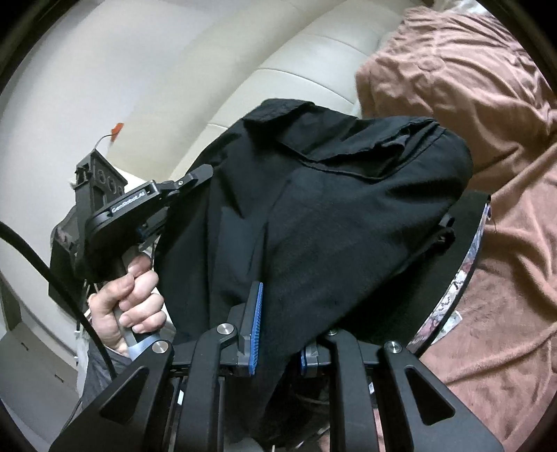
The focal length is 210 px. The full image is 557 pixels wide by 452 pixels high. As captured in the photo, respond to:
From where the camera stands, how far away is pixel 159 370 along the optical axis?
56 mm

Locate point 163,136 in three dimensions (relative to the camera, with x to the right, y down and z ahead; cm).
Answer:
(-32.7, -28.5, 53.4)

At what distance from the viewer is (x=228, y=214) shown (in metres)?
0.169

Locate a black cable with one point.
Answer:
(49, 276)

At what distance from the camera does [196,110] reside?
1.706 feet

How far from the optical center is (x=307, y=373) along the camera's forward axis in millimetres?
72

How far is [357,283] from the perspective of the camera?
0.099 metres

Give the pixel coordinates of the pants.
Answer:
[331,208]

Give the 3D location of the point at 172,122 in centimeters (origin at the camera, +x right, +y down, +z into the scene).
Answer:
(-29.9, -31.9, 52.2)

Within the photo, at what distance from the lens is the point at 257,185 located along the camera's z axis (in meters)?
0.170

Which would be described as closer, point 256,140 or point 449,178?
point 449,178

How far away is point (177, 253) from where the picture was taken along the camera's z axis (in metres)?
0.183

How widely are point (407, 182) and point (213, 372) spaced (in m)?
0.131

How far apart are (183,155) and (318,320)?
0.621m

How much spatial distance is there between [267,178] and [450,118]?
260 mm

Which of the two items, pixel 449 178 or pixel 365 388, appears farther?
pixel 449 178

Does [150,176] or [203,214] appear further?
[150,176]

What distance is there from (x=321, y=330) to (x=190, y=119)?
2.069 feet

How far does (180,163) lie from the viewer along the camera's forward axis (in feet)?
1.878
